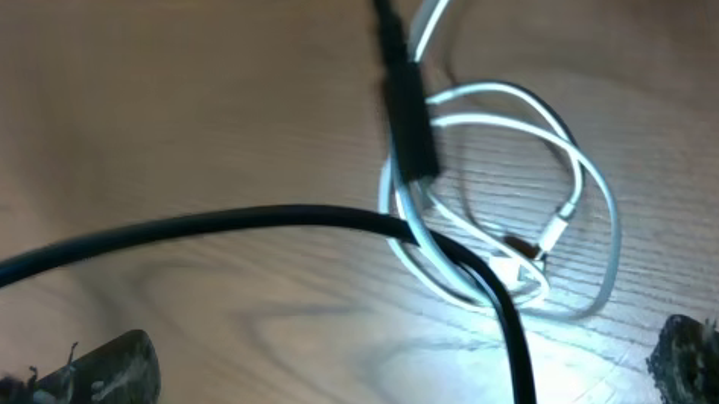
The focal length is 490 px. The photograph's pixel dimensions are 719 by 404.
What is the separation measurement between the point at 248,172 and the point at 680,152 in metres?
0.236

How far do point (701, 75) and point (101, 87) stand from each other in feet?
1.223

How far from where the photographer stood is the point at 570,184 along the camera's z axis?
21.9cm

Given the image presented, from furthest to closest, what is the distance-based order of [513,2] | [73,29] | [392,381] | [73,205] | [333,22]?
[73,205], [73,29], [392,381], [333,22], [513,2]

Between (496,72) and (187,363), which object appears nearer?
(496,72)

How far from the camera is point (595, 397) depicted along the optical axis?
0.236 meters

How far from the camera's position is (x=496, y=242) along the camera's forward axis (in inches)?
9.48

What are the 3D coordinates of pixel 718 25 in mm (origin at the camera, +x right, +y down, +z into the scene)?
(139, -69, 179)

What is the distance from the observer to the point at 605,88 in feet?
0.668

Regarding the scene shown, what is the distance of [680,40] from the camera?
186mm

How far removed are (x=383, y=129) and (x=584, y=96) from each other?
0.101 m

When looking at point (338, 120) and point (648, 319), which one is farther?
point (338, 120)

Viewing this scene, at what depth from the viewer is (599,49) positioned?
0.201 metres

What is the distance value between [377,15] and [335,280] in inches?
6.02

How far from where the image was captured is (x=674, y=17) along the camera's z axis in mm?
185

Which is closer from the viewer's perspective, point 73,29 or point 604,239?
point 604,239

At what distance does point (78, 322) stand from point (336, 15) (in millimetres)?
373

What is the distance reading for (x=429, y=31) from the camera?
237mm

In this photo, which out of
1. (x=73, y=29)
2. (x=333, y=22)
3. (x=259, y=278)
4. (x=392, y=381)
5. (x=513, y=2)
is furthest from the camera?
(x=73, y=29)

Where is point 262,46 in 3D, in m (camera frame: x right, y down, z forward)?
(-0.056, -0.090, 0.289)

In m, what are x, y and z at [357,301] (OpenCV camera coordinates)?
(0.000, 0.059, 0.296)

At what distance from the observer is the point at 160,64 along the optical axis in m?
0.333

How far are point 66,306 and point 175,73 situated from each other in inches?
10.44
